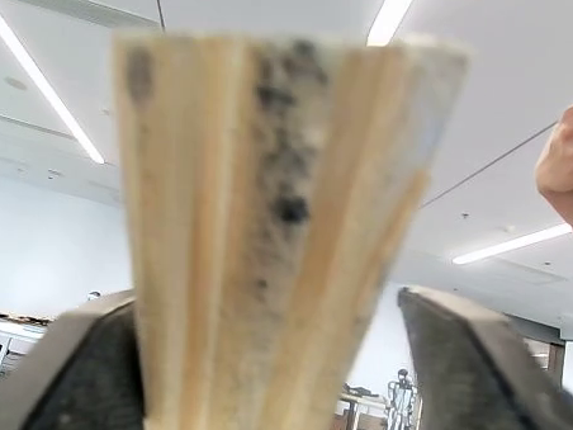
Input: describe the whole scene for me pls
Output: A blurry, light tan striped piece with dark speckles fills the middle of the view, with dark gripper fingers on either side. Behind it is a bright room with a white ceiling and long strip lights. Part of a hand shows at the right edge, and some equipment sits low in the background.
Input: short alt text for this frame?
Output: Striped tan piece close up between gripper fingers
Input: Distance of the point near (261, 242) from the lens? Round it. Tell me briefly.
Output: The point near (261, 242) appears at a camera distance of 6cm.
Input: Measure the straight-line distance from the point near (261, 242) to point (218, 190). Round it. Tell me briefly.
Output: Between the point near (261, 242) and point (218, 190), the distance is 1cm.
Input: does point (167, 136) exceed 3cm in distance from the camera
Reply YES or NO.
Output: YES
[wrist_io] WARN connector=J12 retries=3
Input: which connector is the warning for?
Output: J12
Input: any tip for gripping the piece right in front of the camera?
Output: Grip it gently by its sides
